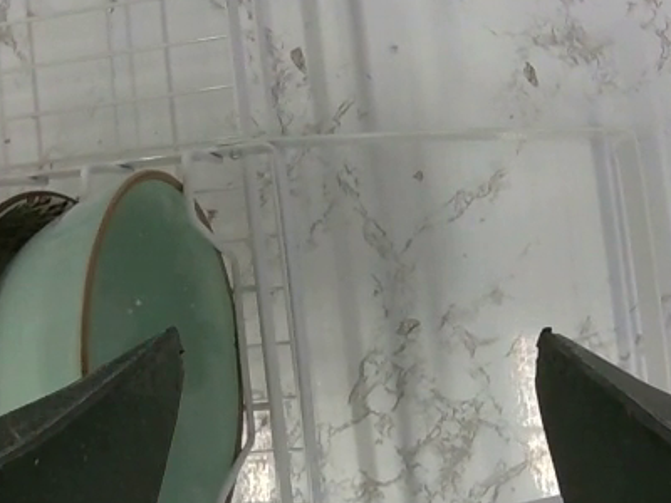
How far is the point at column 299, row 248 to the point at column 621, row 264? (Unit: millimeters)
approx 172 mm
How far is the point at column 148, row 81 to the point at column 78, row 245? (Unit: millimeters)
approx 250 mm
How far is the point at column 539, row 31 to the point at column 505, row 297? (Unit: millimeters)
approx 145 mm
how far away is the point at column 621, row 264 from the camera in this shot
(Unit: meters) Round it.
Estimated at 0.33 m.
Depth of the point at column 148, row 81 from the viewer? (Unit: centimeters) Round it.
Around 39 cm.
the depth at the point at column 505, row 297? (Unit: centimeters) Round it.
Roughly 35 cm.
